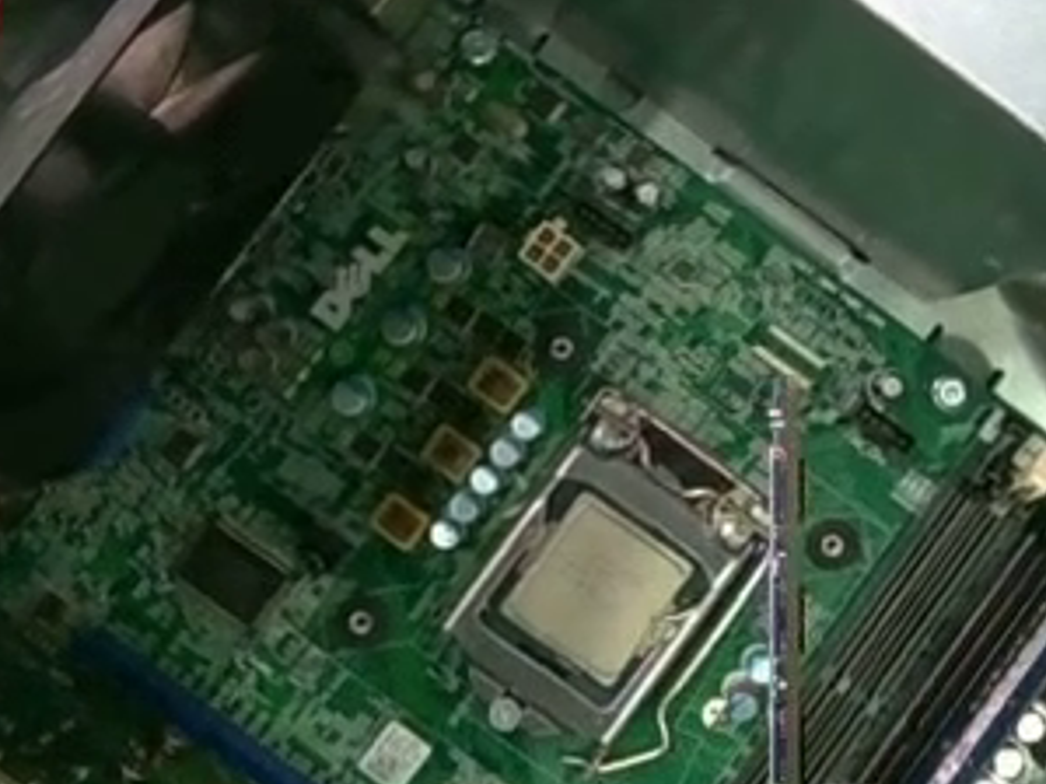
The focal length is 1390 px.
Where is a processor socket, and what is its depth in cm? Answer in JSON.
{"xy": [634, 547], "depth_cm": 30.3}
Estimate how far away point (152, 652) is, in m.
0.30
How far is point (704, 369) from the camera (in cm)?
31.1
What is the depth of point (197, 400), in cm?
30.6
